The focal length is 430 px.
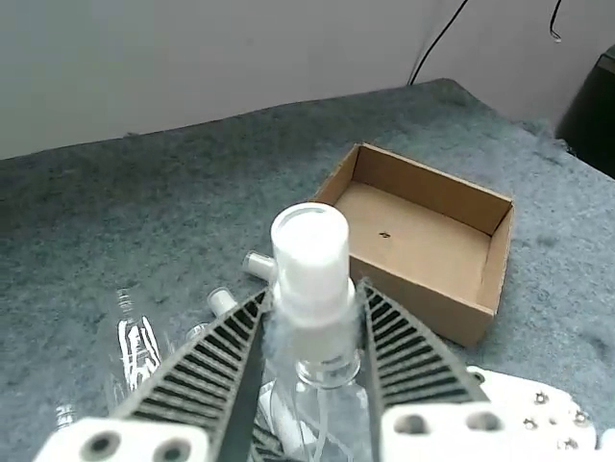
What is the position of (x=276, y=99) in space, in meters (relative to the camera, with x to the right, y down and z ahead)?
(-0.037, -0.157, 0.524)

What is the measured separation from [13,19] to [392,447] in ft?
1.328

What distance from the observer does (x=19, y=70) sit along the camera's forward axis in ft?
1.163

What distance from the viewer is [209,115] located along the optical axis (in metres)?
0.485

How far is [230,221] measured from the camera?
0.377m

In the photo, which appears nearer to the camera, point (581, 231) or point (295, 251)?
point (295, 251)

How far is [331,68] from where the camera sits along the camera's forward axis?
0.542 meters

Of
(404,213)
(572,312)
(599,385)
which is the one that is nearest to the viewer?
(599,385)

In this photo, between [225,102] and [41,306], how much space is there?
28.8 centimetres

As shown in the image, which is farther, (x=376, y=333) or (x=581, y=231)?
(x=581, y=231)

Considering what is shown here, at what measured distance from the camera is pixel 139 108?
1.423ft

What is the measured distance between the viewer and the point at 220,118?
19.51 inches

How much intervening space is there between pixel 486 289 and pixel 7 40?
0.421 meters

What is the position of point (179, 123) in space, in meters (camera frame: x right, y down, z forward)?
(-0.138, -0.115, 0.470)

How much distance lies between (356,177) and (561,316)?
0.711 ft

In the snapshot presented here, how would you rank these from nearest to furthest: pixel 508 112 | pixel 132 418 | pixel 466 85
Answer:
pixel 132 418
pixel 466 85
pixel 508 112

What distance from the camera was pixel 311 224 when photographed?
105 mm

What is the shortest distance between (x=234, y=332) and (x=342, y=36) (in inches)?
19.15

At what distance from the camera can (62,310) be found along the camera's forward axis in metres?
0.291

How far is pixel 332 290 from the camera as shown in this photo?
10.7 centimetres

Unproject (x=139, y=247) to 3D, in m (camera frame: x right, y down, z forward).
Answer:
(-0.131, 0.014, 0.341)

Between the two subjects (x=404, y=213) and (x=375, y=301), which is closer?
(x=375, y=301)

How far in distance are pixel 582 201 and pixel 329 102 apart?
0.318 metres
